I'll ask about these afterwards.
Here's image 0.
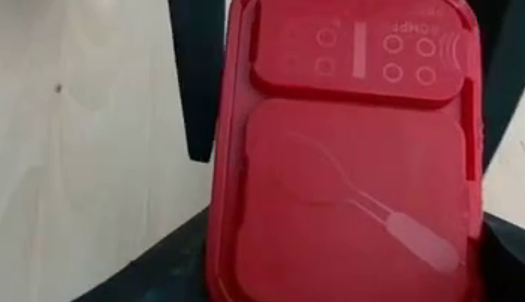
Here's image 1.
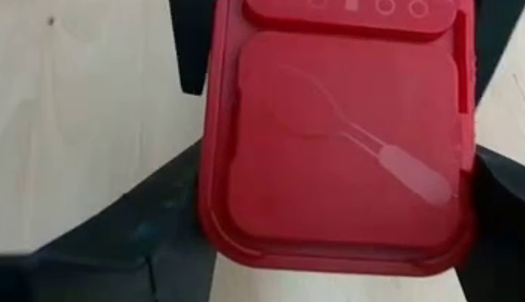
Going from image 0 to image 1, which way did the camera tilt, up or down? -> down
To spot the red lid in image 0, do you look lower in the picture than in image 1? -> yes
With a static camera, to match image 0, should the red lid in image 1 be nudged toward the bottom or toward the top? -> toward the bottom
